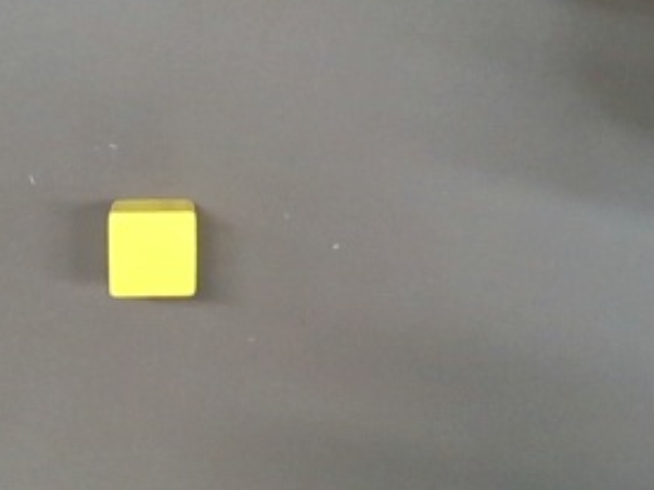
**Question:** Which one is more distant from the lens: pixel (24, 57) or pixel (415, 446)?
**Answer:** Pixel (415, 446)

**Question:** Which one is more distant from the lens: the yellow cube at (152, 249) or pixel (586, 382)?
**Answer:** Pixel (586, 382)

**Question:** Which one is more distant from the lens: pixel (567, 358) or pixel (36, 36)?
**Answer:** Pixel (567, 358)

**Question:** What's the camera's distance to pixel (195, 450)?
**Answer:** Around 59.3 centimetres

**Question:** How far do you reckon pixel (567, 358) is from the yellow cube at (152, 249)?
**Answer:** Around 27.8 centimetres

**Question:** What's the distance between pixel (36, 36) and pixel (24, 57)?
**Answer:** Around 1.5 centimetres

